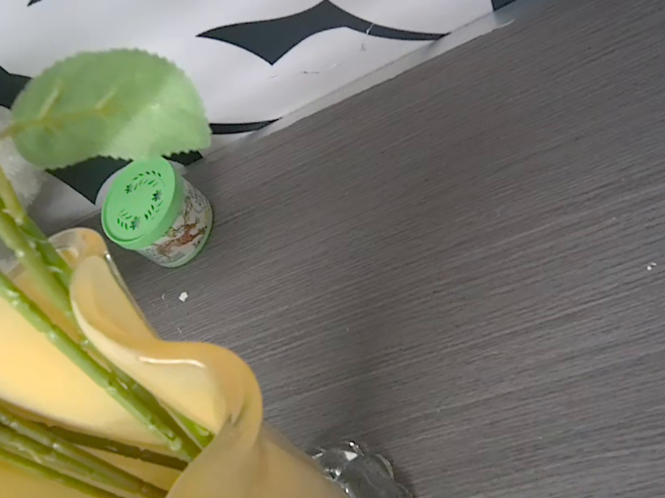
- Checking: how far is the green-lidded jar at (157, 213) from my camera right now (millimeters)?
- approx. 408 millimeters
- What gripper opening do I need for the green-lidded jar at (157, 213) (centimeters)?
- approx. 8.4 centimeters
